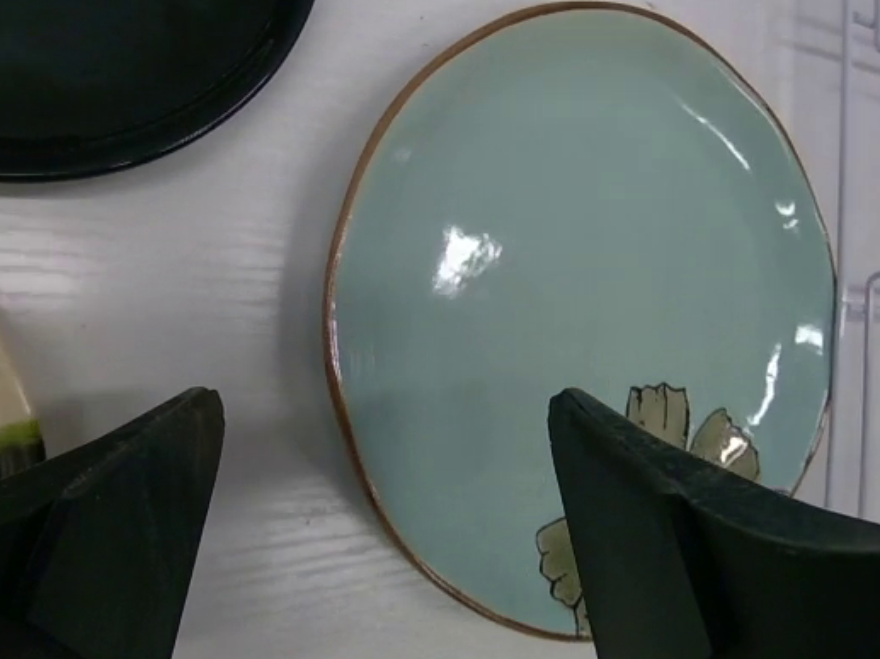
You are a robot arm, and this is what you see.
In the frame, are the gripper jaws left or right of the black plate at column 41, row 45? right
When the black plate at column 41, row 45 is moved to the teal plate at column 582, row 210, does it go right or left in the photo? right
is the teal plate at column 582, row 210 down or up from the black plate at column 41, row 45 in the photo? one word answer down
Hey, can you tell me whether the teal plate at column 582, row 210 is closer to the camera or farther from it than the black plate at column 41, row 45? farther
